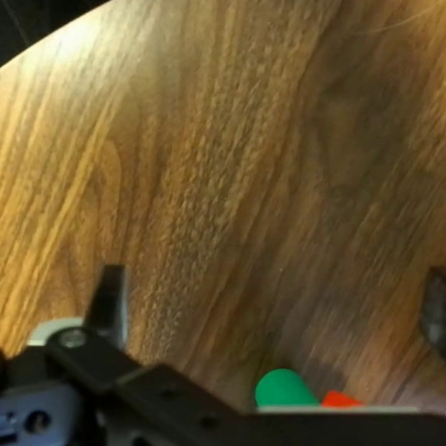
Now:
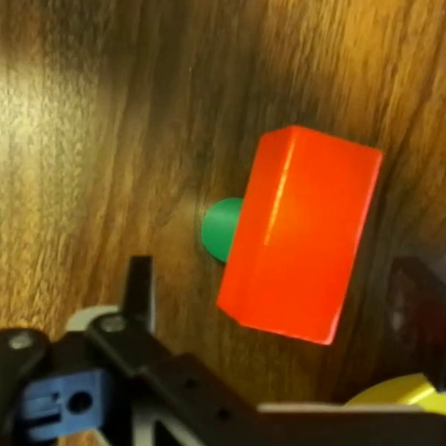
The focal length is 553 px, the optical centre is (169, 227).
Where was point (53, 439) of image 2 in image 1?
on the gripper
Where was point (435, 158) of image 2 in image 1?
out of view
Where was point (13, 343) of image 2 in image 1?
on the gripper
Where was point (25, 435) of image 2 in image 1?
on the gripper
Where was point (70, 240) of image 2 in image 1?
hidden
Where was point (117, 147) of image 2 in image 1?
[208, 319]
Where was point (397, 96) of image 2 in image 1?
hidden
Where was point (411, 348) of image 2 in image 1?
on the gripper
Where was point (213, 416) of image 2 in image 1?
on the gripper
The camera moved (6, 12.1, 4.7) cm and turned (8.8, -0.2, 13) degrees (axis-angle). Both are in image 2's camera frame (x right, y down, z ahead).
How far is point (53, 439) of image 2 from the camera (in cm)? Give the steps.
Same point in image 1: it moves with the camera, so can't triangulate
Depth by eye ≈ 11.7 cm
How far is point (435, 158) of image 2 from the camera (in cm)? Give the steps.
Same point in image 1: out of view, so can't triangulate
Depth by eye ≈ 26.2 cm
